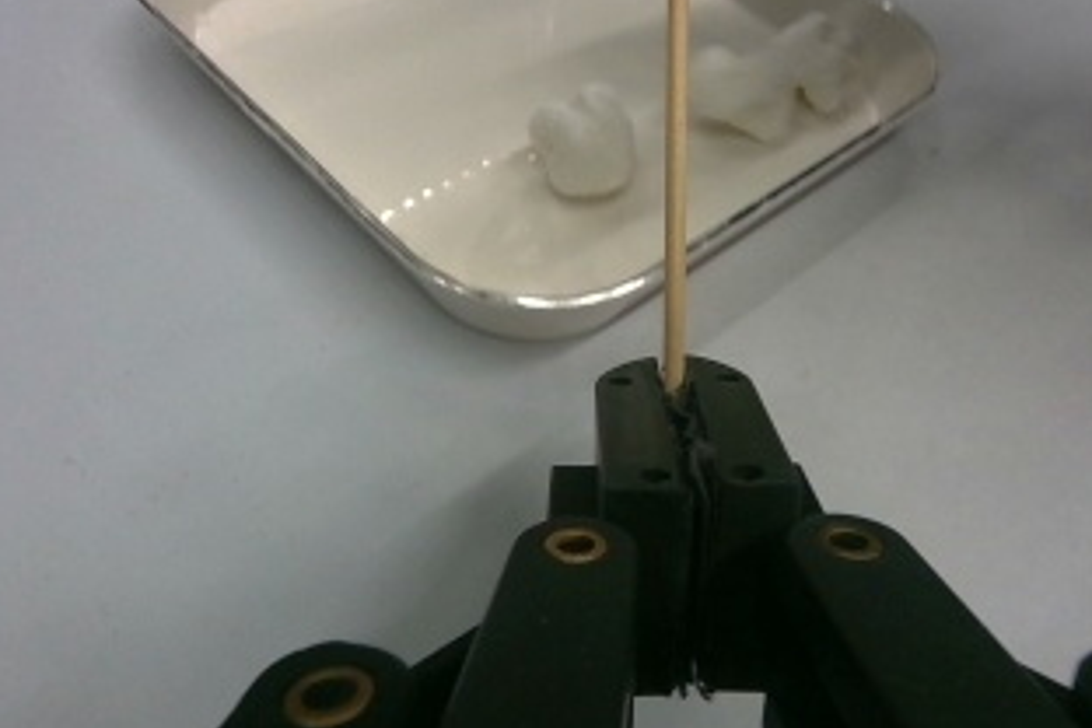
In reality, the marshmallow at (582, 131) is 21 mm wide.
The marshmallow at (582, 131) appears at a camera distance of 165 mm.
